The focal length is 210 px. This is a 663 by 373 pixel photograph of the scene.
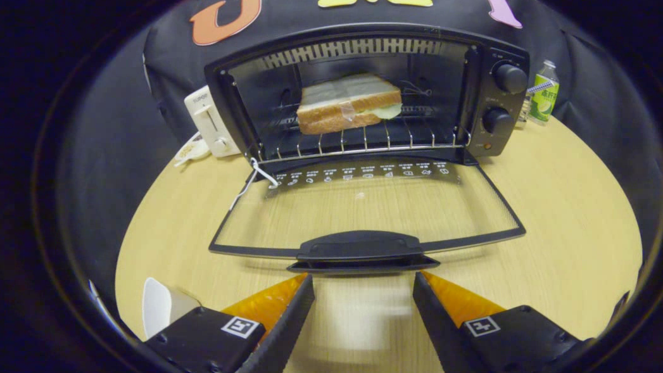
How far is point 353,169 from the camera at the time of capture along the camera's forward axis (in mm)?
263

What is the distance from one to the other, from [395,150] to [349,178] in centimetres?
6.8

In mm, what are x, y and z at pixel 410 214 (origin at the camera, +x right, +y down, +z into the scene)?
(80, 32, 197)

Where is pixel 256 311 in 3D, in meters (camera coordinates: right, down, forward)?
(-0.045, 0.075, 0.088)

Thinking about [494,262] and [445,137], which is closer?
[494,262]

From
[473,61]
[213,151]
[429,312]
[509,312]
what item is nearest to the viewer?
[509,312]

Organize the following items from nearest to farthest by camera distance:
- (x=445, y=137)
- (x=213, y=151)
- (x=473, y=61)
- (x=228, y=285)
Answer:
(x=473, y=61) → (x=228, y=285) → (x=445, y=137) → (x=213, y=151)

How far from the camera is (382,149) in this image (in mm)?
236

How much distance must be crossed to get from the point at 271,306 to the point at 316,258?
0.051m

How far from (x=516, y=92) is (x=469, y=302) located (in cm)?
22.5

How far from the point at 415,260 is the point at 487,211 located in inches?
4.91

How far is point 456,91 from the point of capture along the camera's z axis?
17.1cm

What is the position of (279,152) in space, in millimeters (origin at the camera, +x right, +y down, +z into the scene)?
(-67, -50, 256)

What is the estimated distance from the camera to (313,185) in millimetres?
254

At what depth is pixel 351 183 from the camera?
245 mm

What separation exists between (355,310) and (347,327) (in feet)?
0.058

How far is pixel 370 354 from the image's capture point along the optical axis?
10.2cm

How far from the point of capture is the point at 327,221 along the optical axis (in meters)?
0.210

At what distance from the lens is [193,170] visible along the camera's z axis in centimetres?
37.3

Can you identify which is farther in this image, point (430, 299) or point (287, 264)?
point (287, 264)

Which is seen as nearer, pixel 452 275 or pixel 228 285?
pixel 452 275

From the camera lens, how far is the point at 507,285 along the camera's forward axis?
0.115 meters

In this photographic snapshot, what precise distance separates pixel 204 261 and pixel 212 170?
8.41 inches
